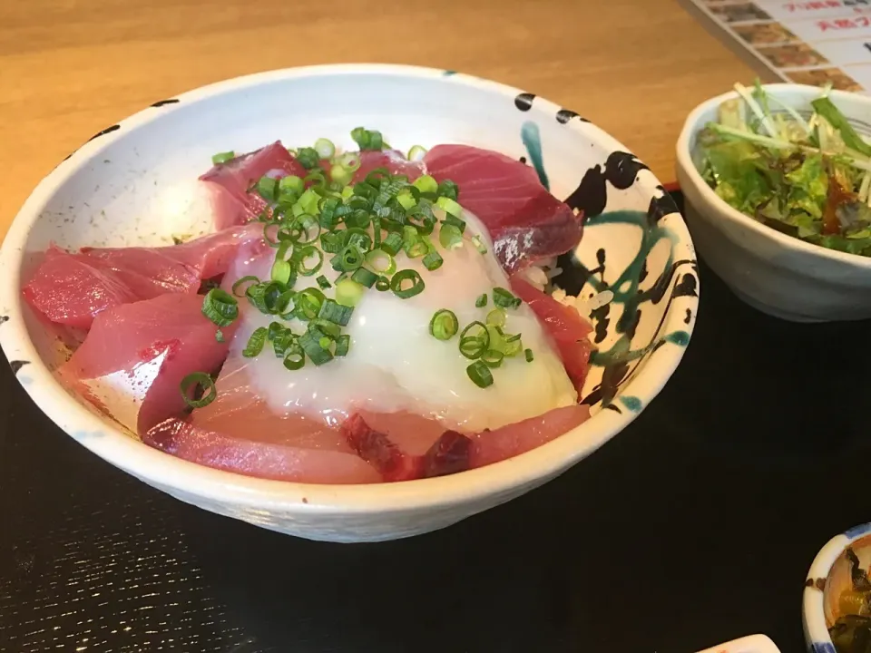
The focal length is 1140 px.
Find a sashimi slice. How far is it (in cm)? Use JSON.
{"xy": [449, 446], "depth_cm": 27.7}
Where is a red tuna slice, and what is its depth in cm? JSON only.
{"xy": [259, 456], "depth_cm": 27.9}
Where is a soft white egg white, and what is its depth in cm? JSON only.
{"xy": [413, 352], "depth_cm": 30.8}
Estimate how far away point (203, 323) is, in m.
0.32
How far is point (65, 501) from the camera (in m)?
0.33
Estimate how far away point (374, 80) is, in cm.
39.5
